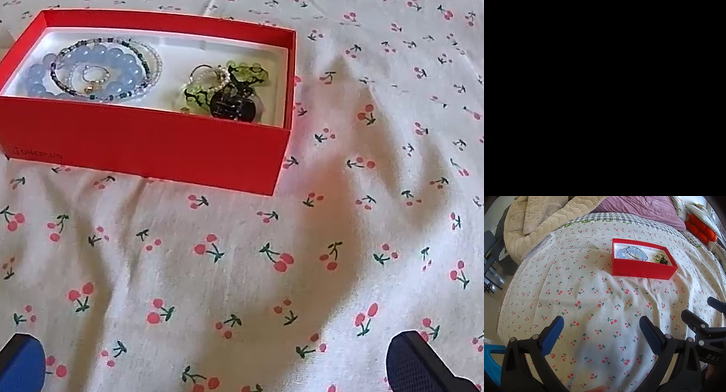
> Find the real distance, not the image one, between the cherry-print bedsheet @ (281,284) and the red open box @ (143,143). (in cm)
10.3
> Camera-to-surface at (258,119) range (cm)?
22.5
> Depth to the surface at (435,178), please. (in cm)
24.1
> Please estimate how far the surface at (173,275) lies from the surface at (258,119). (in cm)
9.7
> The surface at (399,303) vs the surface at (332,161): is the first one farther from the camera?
No.
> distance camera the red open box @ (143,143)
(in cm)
21.2
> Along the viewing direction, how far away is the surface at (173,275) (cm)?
20.6
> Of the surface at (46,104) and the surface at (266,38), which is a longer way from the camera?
surface at (266,38)
